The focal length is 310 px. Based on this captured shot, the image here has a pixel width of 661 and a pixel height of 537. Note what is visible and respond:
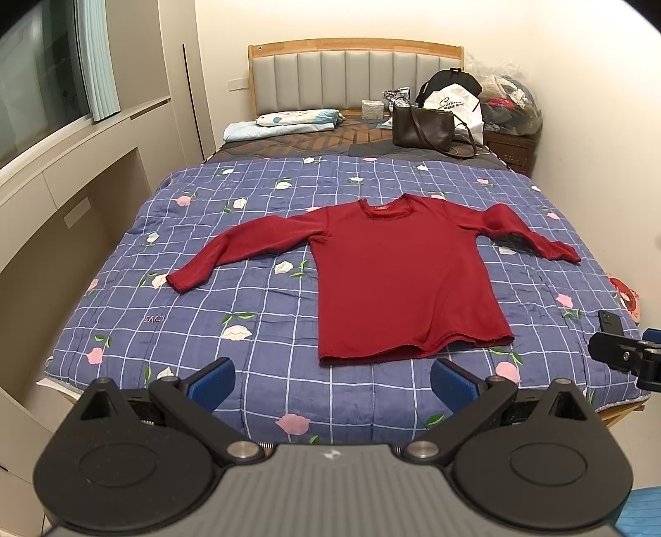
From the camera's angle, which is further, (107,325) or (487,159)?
(487,159)

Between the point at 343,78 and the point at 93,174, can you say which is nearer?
the point at 93,174

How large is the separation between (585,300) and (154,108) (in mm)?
2294

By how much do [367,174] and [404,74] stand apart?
1310mm

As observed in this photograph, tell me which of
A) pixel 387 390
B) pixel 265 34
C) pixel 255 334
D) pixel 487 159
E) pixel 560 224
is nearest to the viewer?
pixel 387 390

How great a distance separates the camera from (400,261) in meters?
0.69

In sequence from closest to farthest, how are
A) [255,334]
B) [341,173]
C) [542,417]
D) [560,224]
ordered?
[542,417] < [255,334] < [560,224] < [341,173]

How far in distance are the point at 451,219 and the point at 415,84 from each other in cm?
154.7

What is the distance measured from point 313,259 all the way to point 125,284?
506 millimetres

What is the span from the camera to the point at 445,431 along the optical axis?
66 mm

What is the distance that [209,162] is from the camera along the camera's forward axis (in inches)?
53.47

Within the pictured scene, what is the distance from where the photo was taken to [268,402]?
0.47 meters

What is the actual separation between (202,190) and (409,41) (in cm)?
178.1

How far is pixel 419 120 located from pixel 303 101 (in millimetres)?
1004

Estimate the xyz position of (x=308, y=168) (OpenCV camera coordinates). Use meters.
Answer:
(-0.089, -0.439, 1.077)

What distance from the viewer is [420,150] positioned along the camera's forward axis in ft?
4.38

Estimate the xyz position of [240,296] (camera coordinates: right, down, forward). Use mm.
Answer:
(-199, 21, 638)

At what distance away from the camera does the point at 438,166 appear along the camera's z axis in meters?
1.09

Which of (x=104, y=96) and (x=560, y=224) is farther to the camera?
(x=104, y=96)

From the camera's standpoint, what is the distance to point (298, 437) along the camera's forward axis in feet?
1.52

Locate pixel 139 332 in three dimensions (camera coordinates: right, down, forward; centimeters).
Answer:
(-41.6, 9.8, 55.9)

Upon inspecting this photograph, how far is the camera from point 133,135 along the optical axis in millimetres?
1298

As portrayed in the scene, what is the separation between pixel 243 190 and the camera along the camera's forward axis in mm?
984
